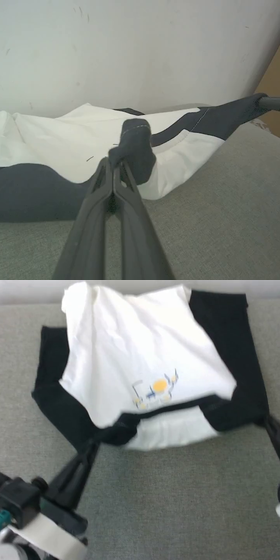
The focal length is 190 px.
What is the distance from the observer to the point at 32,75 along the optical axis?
1.338ft

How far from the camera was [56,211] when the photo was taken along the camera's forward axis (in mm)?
194

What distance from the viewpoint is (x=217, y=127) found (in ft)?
0.729

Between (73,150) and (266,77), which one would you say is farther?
(266,77)

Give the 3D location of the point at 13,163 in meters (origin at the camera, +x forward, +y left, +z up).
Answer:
(0.240, 0.170, -0.032)

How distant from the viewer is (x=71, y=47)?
1.385 ft

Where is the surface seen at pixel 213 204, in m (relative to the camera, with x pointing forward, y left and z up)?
(0.267, -0.097, -0.087)

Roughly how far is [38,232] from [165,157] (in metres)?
0.153

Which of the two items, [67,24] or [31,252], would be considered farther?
[67,24]

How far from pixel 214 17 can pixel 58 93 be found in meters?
0.546

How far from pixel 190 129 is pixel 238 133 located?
1.000 feet

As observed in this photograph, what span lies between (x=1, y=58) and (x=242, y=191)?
0.502 meters

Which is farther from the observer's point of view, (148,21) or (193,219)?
(148,21)

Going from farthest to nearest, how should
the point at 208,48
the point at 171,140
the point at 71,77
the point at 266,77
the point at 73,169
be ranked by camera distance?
the point at 266,77
the point at 208,48
the point at 71,77
the point at 73,169
the point at 171,140

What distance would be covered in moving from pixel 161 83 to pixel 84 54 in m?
0.295

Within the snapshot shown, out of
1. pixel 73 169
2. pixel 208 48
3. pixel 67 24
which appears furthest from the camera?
pixel 208 48

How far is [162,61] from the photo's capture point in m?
0.603

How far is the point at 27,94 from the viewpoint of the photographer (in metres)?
0.425

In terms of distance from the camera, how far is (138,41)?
51.3cm

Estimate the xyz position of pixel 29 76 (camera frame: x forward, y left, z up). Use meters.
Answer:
(0.405, 0.252, 0.146)

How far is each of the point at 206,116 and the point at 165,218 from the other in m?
0.130

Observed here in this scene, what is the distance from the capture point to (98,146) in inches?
12.47

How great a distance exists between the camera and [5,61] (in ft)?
1.186
